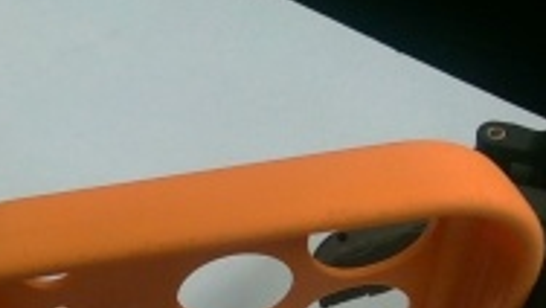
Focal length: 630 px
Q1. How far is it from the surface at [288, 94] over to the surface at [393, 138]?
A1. 7cm

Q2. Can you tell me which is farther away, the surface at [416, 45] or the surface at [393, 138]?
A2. The surface at [416, 45]

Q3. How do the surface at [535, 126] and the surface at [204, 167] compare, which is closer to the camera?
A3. The surface at [204, 167]

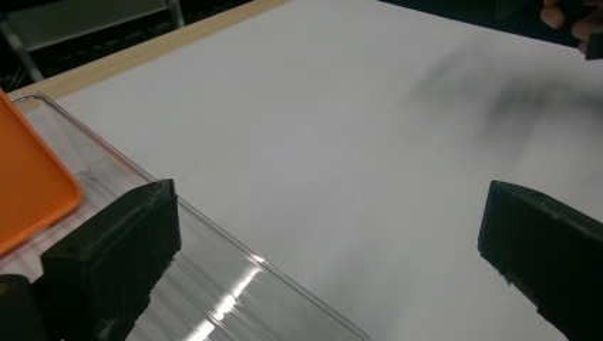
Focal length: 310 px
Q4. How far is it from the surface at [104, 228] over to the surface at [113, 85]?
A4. 35cm

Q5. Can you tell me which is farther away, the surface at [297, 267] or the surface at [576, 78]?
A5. The surface at [576, 78]

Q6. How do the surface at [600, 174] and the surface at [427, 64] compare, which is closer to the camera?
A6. The surface at [600, 174]

